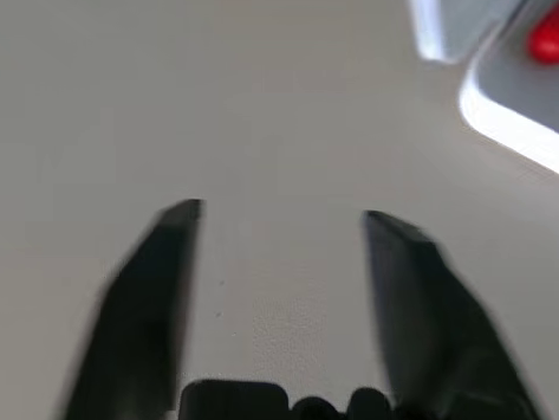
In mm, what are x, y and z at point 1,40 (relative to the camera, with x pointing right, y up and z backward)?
(-145, 89, -235)

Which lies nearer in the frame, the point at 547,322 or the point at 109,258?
the point at 547,322

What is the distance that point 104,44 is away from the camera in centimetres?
21.7

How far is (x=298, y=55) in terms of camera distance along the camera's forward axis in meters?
0.192

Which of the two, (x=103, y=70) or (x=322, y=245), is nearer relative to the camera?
(x=322, y=245)

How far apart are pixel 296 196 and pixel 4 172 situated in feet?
0.452

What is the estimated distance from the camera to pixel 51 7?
23.3 centimetres

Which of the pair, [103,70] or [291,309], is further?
[103,70]

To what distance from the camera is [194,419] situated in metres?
0.059

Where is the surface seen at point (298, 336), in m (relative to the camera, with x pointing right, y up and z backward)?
(0.006, -0.043, -0.159)

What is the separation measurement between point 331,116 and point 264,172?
0.033 meters

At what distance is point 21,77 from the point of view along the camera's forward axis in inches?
8.80

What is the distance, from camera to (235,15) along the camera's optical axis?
20.5cm

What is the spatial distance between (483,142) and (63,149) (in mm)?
172

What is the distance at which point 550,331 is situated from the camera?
5.67 inches

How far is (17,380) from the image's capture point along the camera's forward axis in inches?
6.92

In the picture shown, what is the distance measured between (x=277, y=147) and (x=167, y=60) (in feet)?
0.227

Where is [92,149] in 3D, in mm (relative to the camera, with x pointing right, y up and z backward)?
(-82, 27, -201)

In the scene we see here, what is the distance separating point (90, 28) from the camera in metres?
0.223

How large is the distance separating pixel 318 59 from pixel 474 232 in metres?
0.089

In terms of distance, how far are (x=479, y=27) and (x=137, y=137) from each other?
0.139 metres
